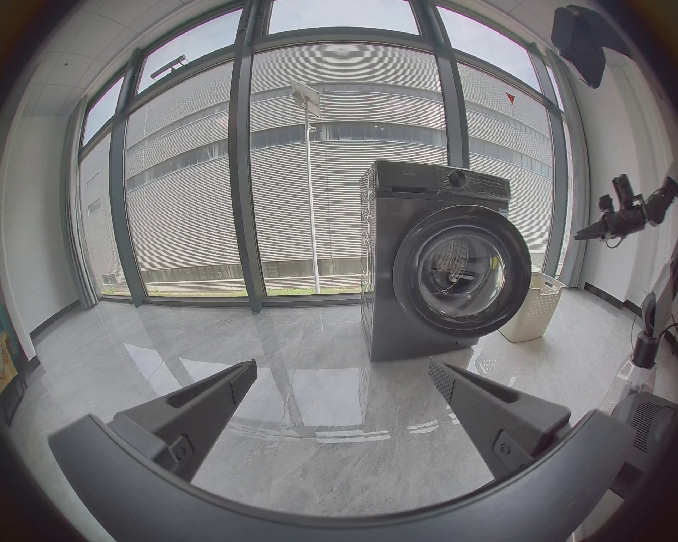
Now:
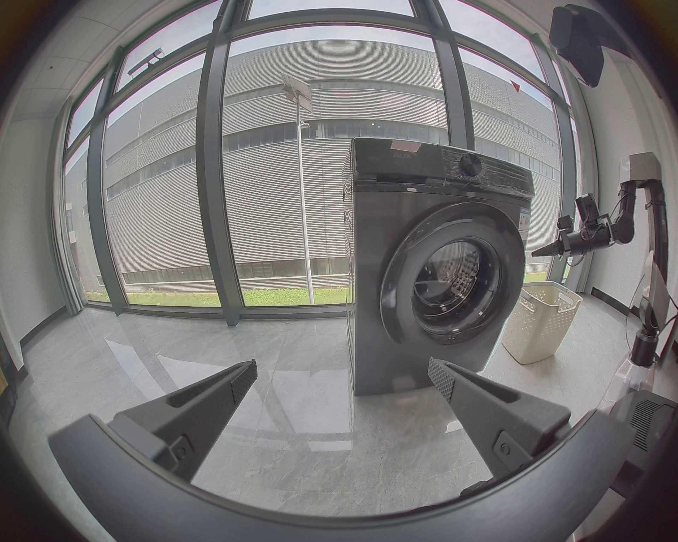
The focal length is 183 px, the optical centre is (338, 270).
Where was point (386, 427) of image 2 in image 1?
[398, 386]
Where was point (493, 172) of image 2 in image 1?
[475, 182]
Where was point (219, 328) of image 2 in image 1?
[243, 315]
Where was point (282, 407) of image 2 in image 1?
[310, 373]
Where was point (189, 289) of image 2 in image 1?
[213, 280]
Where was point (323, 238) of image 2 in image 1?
[339, 234]
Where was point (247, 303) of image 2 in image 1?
[268, 292]
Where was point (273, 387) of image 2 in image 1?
[300, 358]
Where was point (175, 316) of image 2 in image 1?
[198, 306]
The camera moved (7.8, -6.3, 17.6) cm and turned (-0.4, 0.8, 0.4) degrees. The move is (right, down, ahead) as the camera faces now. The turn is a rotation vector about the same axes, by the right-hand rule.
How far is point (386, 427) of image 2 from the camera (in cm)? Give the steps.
Match in image 1: (398, 386)
Lens distortion: too large to triangulate
Depth by eye ≈ 49.5 cm
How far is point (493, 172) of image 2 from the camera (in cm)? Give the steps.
Match in image 1: (475, 182)
Lens distortion: too large to triangulate
Depth by eye ≈ 35.9 cm
